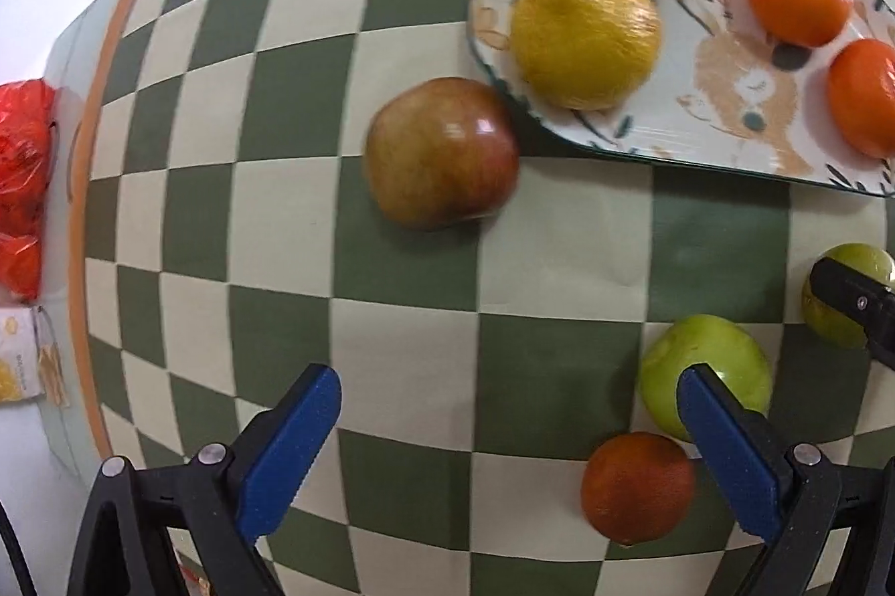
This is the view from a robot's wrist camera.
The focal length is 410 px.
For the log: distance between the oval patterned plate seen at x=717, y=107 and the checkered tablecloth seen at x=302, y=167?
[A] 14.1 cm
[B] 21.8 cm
B
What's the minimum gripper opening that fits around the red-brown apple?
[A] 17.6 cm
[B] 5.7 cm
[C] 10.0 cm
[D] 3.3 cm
B
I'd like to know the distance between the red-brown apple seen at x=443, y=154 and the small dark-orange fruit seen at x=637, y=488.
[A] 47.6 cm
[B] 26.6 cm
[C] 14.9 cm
C
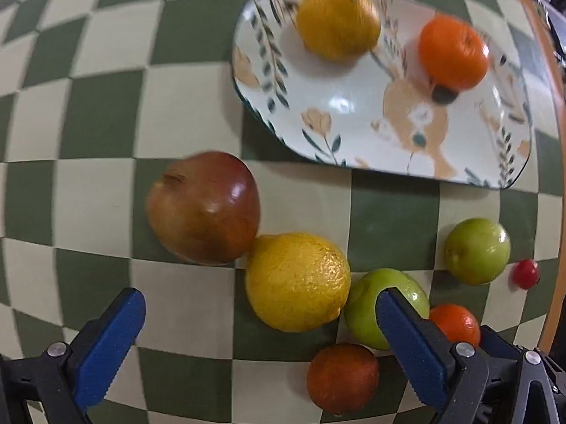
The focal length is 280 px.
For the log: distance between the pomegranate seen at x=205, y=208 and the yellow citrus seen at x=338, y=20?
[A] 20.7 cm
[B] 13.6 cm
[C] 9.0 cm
B
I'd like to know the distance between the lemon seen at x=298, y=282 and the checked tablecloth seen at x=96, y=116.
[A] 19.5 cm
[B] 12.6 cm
A
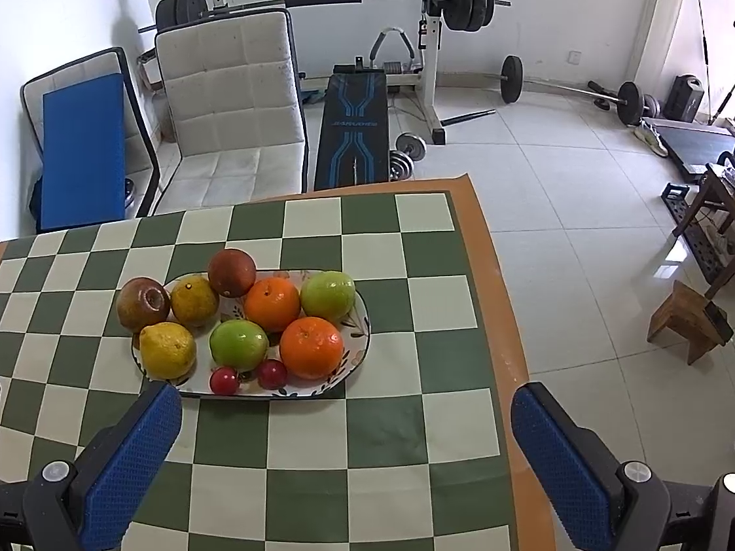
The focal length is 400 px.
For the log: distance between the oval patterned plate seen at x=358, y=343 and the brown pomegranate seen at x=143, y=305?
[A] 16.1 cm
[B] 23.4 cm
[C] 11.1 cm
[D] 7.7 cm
B
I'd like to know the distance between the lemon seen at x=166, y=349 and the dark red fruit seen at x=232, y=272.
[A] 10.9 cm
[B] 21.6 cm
A
